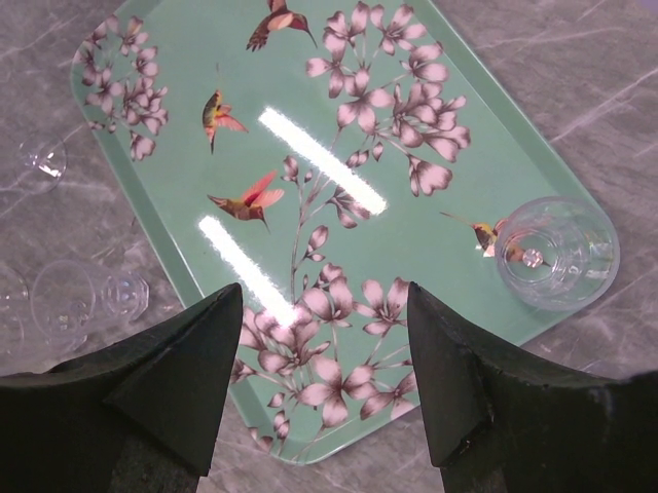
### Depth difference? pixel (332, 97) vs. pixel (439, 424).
approximately 23.9cm

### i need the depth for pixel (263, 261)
approximately 34.5cm

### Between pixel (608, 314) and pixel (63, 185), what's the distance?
approximately 50.4cm

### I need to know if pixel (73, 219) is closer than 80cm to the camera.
yes

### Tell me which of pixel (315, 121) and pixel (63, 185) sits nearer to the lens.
pixel (315, 121)

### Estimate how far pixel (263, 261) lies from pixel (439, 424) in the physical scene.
approximately 26.2cm

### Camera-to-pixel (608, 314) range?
approximately 28.0cm

